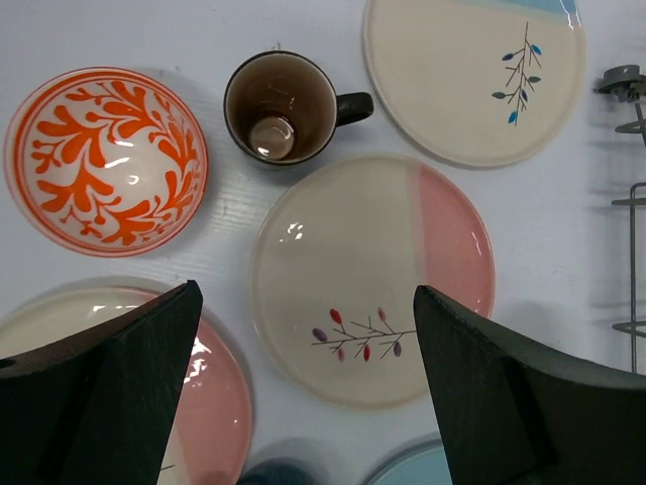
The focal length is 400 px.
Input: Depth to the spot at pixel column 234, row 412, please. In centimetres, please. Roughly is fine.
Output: 30 cm
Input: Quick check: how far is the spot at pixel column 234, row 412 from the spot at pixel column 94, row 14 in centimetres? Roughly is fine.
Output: 31 cm
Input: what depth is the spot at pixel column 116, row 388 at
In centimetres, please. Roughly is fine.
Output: 9 cm
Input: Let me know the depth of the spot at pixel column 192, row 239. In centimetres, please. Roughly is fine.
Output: 30 cm
